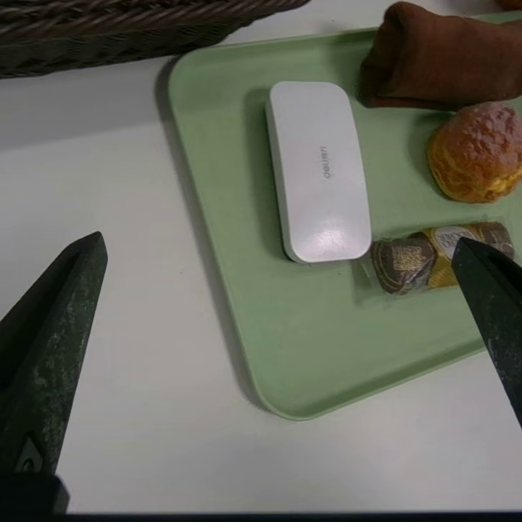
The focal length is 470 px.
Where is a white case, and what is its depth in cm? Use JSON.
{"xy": [311, 122], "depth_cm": 32.4}
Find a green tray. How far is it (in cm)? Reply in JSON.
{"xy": [340, 341], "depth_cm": 33.2}
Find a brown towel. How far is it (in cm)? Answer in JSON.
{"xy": [446, 62], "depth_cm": 32.6}
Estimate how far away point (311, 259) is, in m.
0.312
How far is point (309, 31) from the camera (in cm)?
37.4
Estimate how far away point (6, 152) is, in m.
0.298
